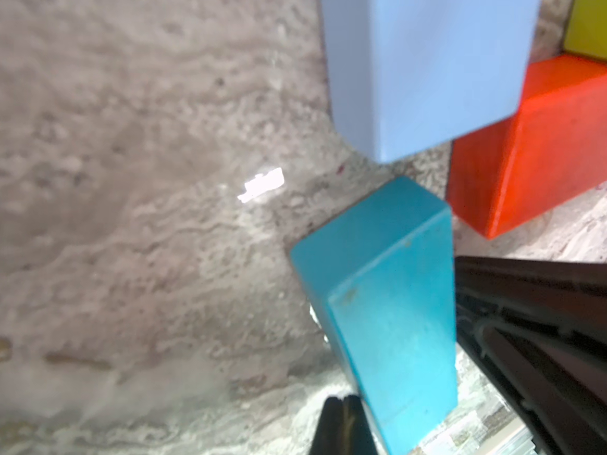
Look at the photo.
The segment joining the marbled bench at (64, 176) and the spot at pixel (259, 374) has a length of 5.9 centimeters.
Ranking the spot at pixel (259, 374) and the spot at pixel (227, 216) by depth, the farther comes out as the spot at pixel (259, 374).
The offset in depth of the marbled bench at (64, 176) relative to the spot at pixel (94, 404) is -2.2 centimeters.
